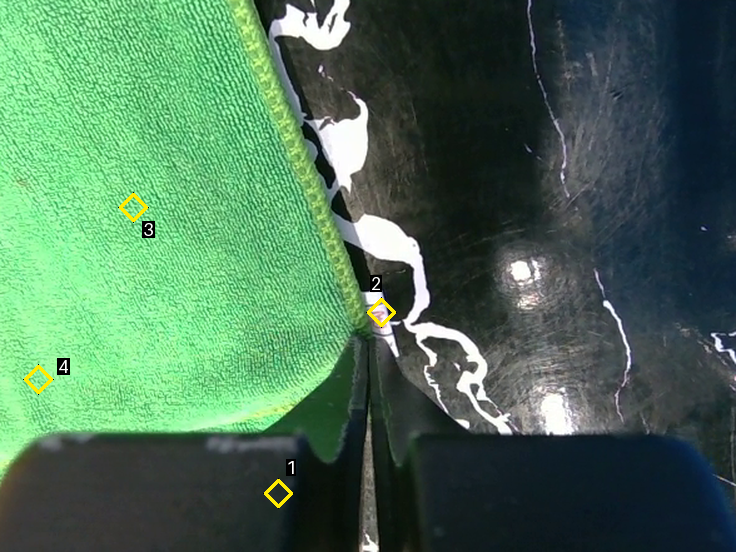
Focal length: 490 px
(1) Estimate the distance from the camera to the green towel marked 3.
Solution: 5.6 in
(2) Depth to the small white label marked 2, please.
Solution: 5.8 in
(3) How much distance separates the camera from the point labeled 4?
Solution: 6.9 in
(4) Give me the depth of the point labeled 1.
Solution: 1.5 in
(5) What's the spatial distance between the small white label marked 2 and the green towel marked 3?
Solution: 3.1 in
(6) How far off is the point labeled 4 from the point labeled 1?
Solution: 7.0 in
